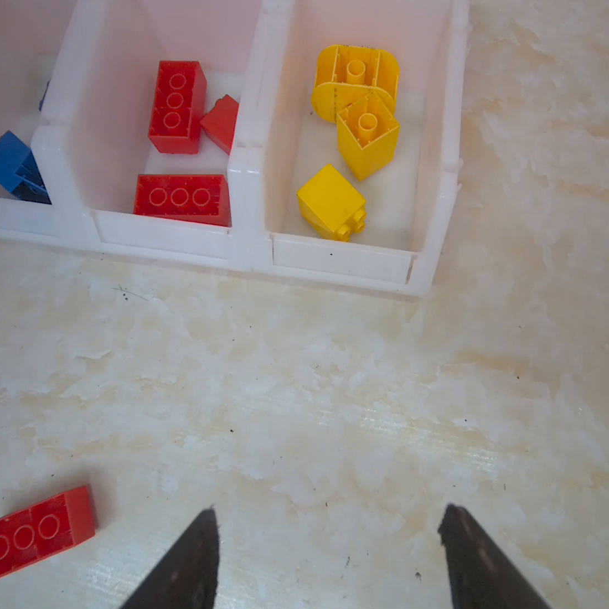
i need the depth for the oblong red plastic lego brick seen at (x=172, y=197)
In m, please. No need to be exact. Its depth is about 0.27 m.
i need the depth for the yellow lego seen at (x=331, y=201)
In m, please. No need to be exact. Its depth is about 0.26 m.
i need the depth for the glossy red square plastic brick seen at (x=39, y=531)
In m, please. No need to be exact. Its depth is about 0.23 m.
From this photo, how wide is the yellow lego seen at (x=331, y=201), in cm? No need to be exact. 5 cm
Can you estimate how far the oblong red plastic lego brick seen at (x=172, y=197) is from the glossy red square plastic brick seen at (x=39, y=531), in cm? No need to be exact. Close to 22 cm.
